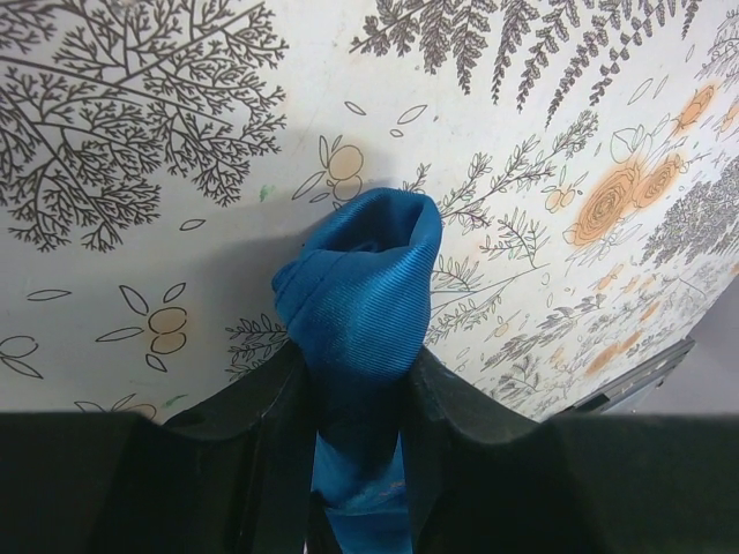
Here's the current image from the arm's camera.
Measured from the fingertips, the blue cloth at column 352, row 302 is 4.8 cm away.
